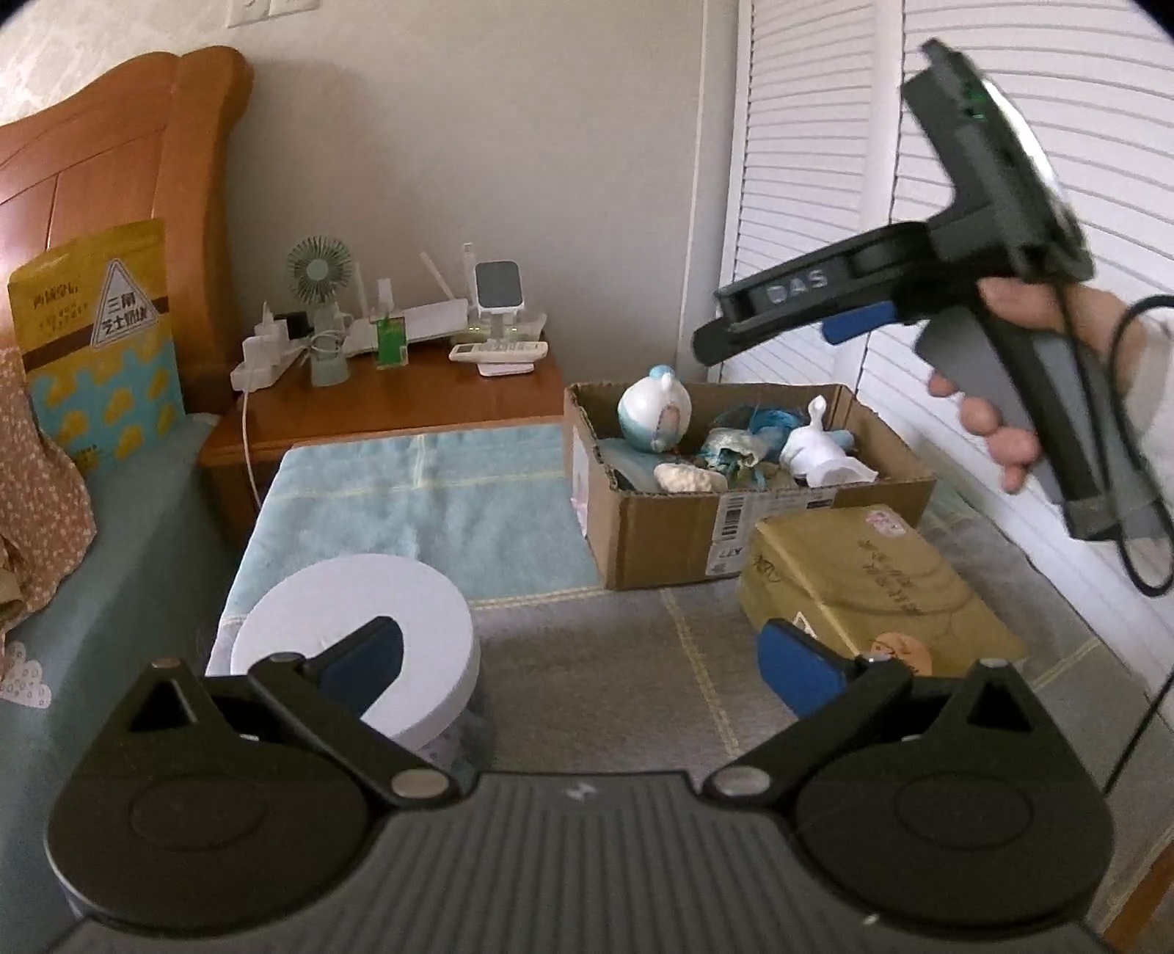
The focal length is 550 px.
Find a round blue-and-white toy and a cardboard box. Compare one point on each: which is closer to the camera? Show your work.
Round blue-and-white toy: pixel (654, 419), depth ≈ 32.8 cm
Cardboard box: pixel (661, 536), depth ≈ 27.5 cm
Comparison: 27.5 < 32.8
Answer: cardboard box
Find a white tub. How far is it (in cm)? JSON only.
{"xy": [333, 596], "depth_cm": 19.4}
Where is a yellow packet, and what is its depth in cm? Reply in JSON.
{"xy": [874, 588], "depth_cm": 21.4}
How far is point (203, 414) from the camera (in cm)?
63.9
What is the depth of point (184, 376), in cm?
63.0
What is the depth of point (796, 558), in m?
0.233
